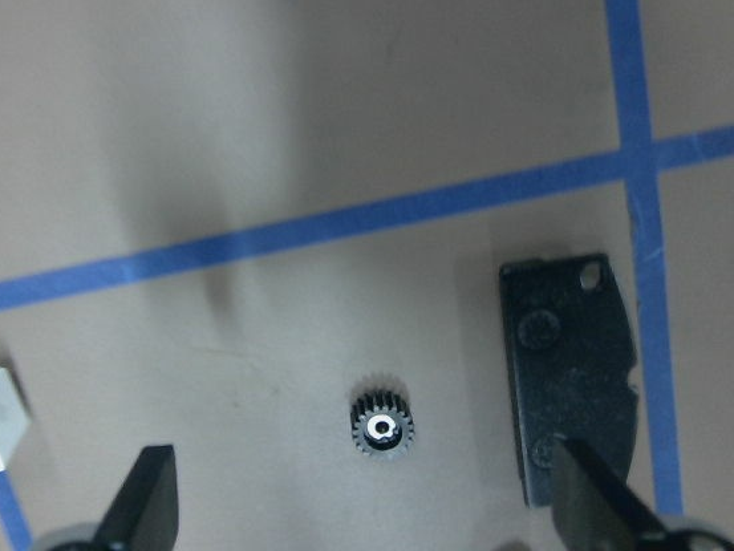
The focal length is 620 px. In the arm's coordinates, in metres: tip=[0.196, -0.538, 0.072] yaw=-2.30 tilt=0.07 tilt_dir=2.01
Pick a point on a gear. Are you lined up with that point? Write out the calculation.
Gear: at (381, 418)
Spot straight below the gripper: (353, 365)
Offset right in the image ~ 0.010 m
Offset up in the image ~ -0.019 m
Image right, in the arm's axes = (cos(yaw), sin(yaw)) = (cos(-2.30), sin(-2.30)) = (-0.666, -0.746)
Image up, in the arm's axes = (-sin(yaw), cos(yaw)) = (0.746, -0.666)
Move = offset right * image right + offset up * image up = 0.010 * (-0.666, -0.746) + (-0.019) * (0.746, -0.666) = (-0.021, 0.005) m
New position = tip + move = (0.196, -0.538) + (-0.021, 0.005) = (0.175, -0.533) m
Distance to move = sqrt((-0.021)**2 + 0.005**2) = 0.022 m
Lined up (within 0.02 m)? 0.022 >= 0.02, so no
